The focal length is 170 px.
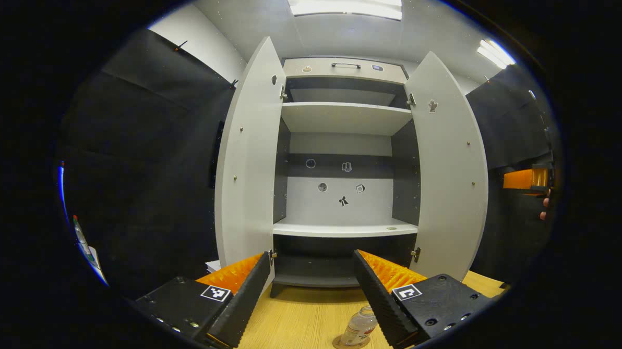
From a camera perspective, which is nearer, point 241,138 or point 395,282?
point 395,282

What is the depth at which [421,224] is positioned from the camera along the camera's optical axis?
0.40 meters

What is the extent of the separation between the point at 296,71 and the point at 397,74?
402mm

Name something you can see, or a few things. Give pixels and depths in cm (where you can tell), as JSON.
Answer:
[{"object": "bottle", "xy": [360, 326]}, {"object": "coaster", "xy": [349, 344]}, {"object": "wooden table", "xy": [296, 323]}, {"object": "cabinet", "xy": [343, 146], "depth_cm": 72.5}]

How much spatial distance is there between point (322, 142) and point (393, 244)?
0.60m

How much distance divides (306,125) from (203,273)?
1.05 meters

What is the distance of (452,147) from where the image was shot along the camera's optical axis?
28.4 centimetres

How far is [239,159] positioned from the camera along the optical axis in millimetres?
249

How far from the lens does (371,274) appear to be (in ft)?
0.31

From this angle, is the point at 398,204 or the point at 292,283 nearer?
the point at 292,283

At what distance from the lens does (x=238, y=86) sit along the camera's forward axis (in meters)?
0.23

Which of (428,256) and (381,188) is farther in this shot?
(381,188)

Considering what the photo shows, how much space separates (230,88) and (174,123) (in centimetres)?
58.1

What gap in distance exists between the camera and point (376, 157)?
0.71 metres

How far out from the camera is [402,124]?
561 millimetres

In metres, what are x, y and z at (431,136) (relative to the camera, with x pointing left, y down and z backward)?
(-0.342, -0.128, -0.374)

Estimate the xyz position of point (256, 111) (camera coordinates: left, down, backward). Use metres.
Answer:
(0.110, -0.148, -0.306)

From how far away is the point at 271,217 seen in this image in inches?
16.68
